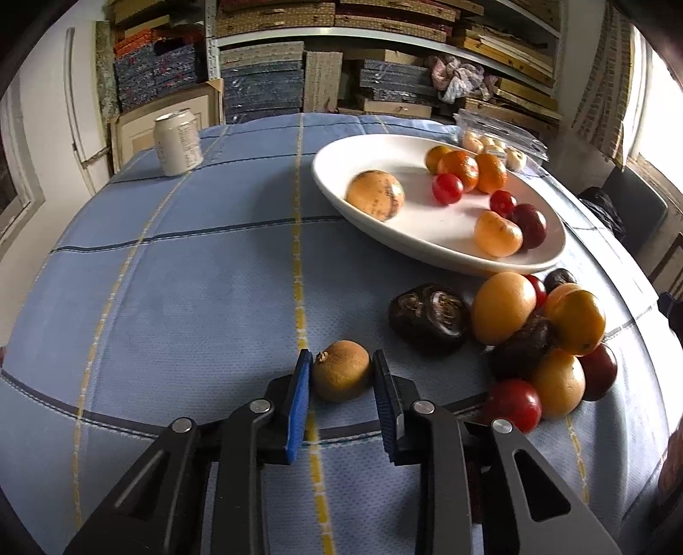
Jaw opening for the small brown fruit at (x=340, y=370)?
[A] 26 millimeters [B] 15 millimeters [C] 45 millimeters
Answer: [A]
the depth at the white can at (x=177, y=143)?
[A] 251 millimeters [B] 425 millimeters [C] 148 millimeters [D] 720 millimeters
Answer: [A]
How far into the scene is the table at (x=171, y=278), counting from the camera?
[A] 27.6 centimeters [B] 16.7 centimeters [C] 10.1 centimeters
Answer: [B]
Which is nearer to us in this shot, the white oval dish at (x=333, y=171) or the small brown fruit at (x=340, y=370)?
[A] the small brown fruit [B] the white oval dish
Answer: [A]
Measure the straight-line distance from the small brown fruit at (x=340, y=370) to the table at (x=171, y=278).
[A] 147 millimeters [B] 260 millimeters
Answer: [A]
